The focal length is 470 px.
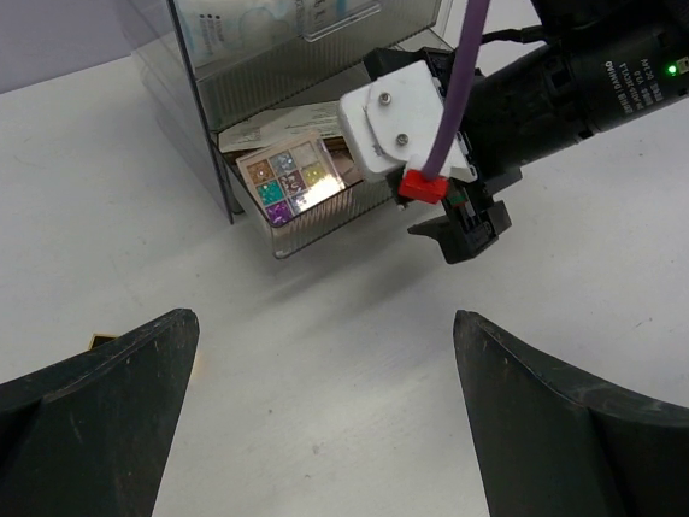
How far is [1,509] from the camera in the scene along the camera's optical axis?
2.61 inches

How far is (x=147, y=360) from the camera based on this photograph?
11.4cm

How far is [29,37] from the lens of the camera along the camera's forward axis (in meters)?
0.49

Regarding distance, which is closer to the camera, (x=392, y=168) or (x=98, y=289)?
(x=392, y=168)

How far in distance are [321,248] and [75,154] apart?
27.6cm

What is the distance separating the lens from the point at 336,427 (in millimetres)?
359

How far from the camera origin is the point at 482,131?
0.26m

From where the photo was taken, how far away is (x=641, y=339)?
405 mm

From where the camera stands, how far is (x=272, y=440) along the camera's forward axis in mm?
352

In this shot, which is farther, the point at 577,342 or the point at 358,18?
the point at 577,342

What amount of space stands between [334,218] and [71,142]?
310 millimetres

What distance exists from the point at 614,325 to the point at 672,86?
257 millimetres

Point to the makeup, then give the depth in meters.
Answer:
(287,174), 0.380 meters

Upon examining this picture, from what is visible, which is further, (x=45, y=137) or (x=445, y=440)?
(x=45, y=137)

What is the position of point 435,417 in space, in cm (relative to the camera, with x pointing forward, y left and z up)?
(36.5, -7.1, -12.4)

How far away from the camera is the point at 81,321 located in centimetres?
39.2

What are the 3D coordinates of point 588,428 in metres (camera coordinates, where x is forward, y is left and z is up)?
(0.069, -0.036, -0.025)

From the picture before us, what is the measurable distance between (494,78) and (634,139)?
0.36 metres
